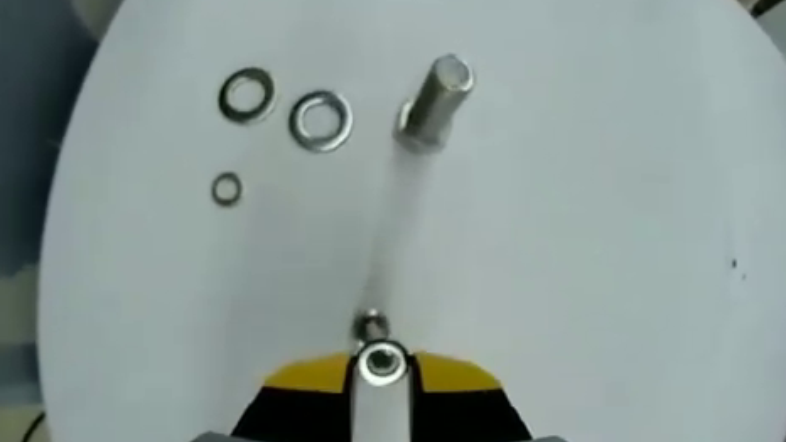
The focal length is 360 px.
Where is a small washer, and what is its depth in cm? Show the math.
Location: (323, 144)
Endpoints: (298, 143), (343, 99)
Size in pixels = √((343 − 298)² + (143 − 99)²) = 63 px
Real size ≈ 3.5 cm
Distance = focal length × real size / size in pixels = 360 × 3.5 / 63 = 20.0 cm
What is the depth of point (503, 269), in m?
0.19
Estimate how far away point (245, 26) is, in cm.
20.0
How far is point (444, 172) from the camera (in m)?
0.20
